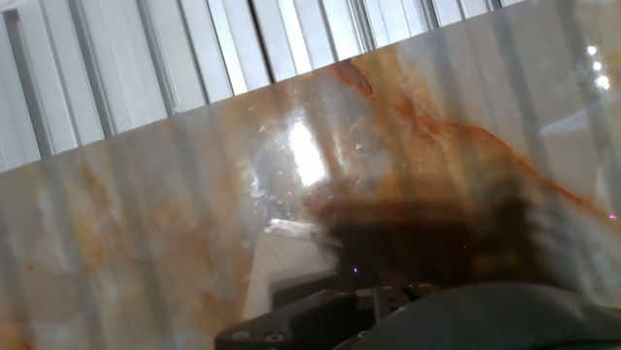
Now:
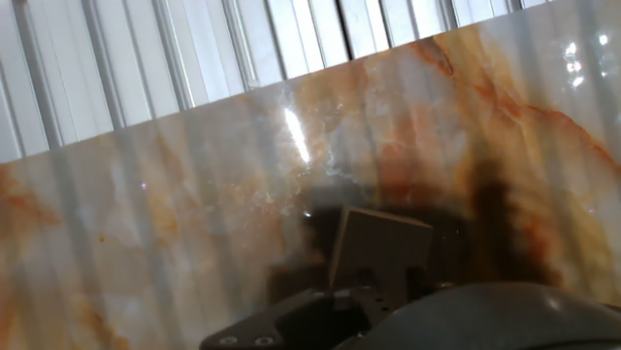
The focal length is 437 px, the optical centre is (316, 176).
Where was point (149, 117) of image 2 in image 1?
[75, 145]
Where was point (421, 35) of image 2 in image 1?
[340, 58]
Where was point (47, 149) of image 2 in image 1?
out of view
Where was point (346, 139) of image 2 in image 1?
[270, 161]
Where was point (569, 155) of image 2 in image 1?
[491, 169]
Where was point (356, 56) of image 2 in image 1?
[277, 80]
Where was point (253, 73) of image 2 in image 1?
[176, 99]
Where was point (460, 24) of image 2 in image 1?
[377, 46]
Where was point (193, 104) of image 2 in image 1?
[117, 131]
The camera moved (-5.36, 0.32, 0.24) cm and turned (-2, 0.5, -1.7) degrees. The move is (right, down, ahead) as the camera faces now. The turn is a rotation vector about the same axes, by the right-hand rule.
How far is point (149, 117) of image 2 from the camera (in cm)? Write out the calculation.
Match in image 1: (75, 145)
Lens distortion: small
With the camera's turn undone = (75, 145) rotated by (2, -0.5, 1.7) degrees = (70, 122)
Parallax in x = 70 - 149 = -79 px
Pixels from centre = 70 - 316 = -246 px
Depth = (focal length * move right - pixels from centre * move ahead) / parallax = (437 * (-5.36) - (-246) * 0.24) / (-79) = (-2342.32 - (-59.04)) / (-79) = -2283.28 / (-79) = 28.9 cm
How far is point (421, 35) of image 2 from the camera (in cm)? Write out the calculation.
Match in image 1: (340, 58)
Lens distortion: small
With the camera's turn undone = (340, 58) rotated by (2, -0.5, 1.7) degrees = (340, 42)
Parallax in x = 340 - 421 = -81 px
Pixels from centre = 340 - 316 = 24 px
Depth = (focal length * move right - pixels from centre * move ahead) / parallax = (437 * (-5.36) - 24 * 0.24) / (-81) = (-2342.32 - 5.76) / (-81) = -2348.08 / (-81) = 29.0 cm
